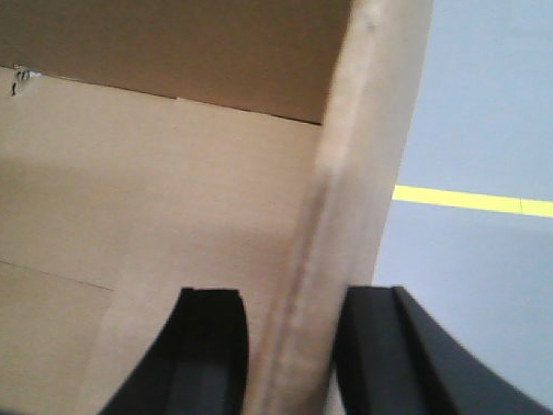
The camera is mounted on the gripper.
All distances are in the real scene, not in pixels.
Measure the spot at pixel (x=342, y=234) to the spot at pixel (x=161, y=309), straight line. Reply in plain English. My estimate is 23.4 centimetres.
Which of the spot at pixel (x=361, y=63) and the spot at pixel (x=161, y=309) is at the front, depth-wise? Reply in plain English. The spot at pixel (x=361, y=63), it seems.
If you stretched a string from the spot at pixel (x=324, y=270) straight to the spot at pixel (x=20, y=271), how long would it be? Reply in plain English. I'd say 29.7 centimetres.
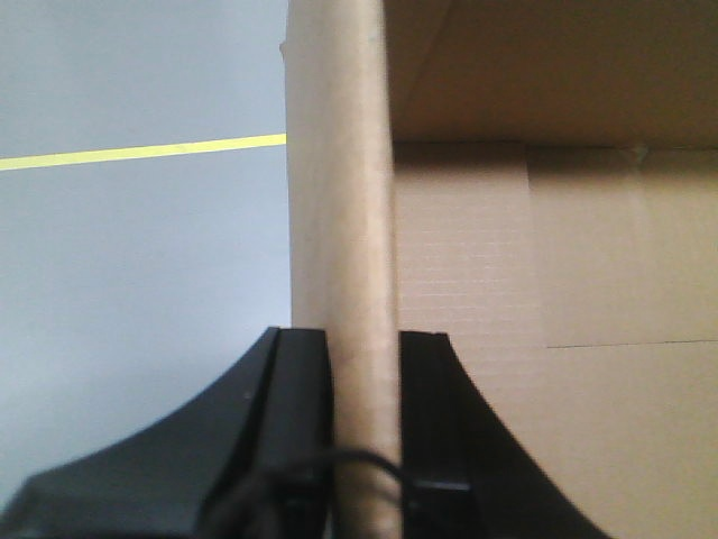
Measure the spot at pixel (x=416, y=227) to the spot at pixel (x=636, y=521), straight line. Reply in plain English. My estimate is 19.4 centimetres.
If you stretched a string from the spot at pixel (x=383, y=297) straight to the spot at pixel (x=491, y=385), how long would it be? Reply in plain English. I'd say 23.6 centimetres.
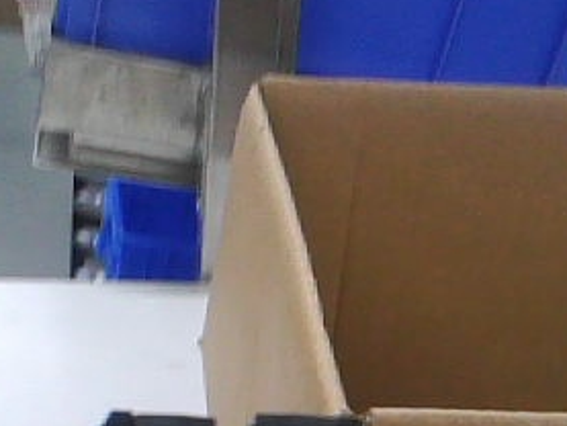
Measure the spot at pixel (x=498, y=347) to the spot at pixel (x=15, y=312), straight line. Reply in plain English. My estimate is 40.8 centimetres.
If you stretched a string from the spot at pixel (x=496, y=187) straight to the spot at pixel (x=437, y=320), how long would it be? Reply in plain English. I'd say 7.6 centimetres.
